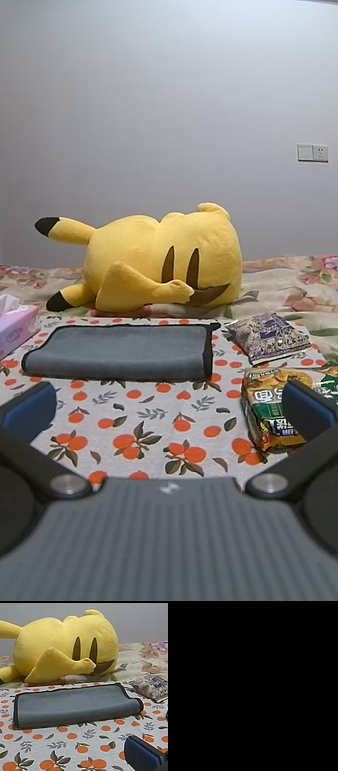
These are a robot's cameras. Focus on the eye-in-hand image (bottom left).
The distance from the camera to the yellow Pikachu plush at 65,647 is 77.2 cm.
The camera sees the orange-print cloth at 51,763 at a depth of 37.4 cm.
Straight-line distance, the point at 45,637 to the yellow Pikachu plush at 65,647: 7.4 cm.
The camera's distance to the point at 38,750 comes out to 40.6 cm.
